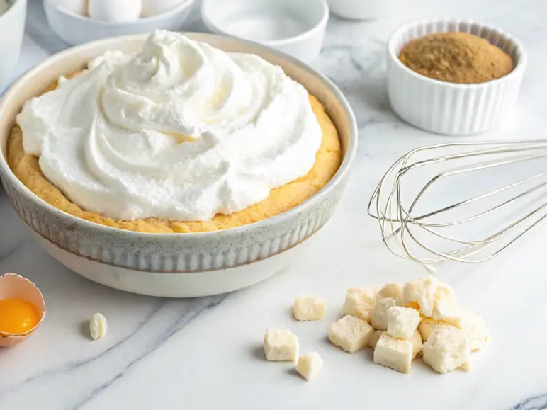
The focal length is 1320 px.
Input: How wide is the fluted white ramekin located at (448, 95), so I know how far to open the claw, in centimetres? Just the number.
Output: 9.7
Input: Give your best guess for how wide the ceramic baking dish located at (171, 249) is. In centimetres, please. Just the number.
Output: 20.8
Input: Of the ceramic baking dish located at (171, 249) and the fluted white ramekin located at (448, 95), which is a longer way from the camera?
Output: fluted white ramekin
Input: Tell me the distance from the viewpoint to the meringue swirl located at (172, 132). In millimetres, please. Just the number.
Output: 852
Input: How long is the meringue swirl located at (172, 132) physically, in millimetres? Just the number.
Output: 191
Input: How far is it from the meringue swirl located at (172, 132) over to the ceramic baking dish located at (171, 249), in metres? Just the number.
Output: 0.084
